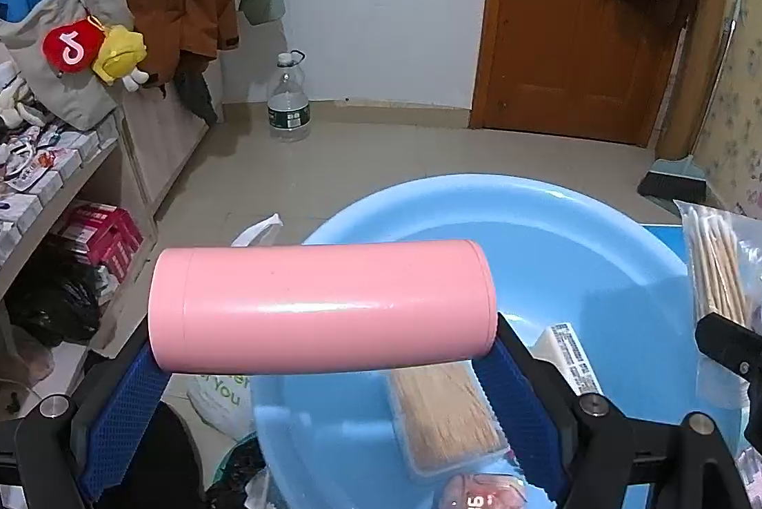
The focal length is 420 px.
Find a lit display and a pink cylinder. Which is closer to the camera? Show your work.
Lit display: at (483, 505), depth: about 16.3 cm
Pink cylinder: at (321, 304), depth: about 9.4 cm
Depths: 9.4 < 16.3
Closer: pink cylinder
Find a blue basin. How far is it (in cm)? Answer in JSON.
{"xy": [566, 231], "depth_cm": 25.2}
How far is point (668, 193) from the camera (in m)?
1.199
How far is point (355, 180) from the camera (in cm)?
138.0
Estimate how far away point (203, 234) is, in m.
1.196
